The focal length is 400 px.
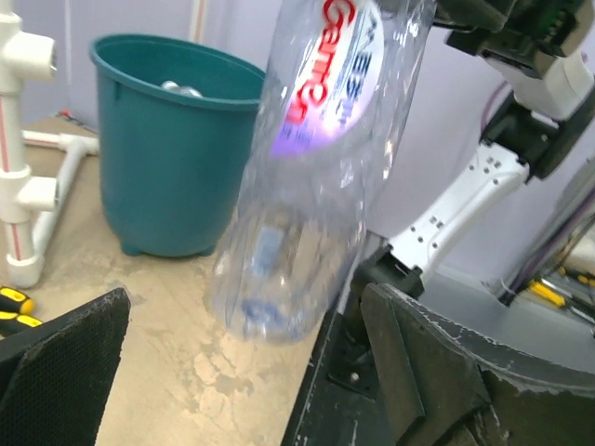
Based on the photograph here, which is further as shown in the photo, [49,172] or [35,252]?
[49,172]

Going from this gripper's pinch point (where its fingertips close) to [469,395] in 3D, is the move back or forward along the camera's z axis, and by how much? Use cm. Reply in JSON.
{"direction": "back", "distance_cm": 6.7}

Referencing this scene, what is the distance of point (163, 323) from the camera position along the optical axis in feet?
1.677

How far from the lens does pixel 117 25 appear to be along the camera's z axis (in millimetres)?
791

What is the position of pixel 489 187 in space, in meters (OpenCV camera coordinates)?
(0.231, -0.043, 0.497)

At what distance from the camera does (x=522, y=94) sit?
44.3cm

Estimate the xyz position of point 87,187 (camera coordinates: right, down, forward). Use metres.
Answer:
(-0.372, -0.063, 0.687)

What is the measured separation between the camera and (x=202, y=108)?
1.460 feet

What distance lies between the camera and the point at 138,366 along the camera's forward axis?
1.487 ft

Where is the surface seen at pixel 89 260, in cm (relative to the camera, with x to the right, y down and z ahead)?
(-29.8, 5.4, 55.5)

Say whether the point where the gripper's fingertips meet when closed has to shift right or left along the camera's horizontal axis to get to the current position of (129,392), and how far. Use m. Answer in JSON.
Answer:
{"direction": "left", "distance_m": 0.168}

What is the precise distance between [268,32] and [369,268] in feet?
1.532

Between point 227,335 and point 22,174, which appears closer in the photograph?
point 22,174

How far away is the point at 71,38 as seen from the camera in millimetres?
835

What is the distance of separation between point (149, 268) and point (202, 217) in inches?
4.47

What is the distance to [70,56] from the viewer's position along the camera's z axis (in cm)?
85.5

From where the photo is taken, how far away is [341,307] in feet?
2.102

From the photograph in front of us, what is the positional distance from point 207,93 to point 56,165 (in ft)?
1.053

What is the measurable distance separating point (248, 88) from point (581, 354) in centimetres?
73.6

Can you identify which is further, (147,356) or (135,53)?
(135,53)

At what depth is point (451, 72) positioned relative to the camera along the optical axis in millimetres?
662

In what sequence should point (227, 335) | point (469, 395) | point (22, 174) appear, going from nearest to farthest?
point (469, 395)
point (22, 174)
point (227, 335)

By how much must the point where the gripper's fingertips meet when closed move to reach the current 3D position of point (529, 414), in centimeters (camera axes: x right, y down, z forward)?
(5.2, 0.4, -8.4)

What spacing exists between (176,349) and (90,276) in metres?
0.165

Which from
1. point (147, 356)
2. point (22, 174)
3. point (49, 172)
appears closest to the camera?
point (22, 174)

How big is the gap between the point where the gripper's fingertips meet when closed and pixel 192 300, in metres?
0.442
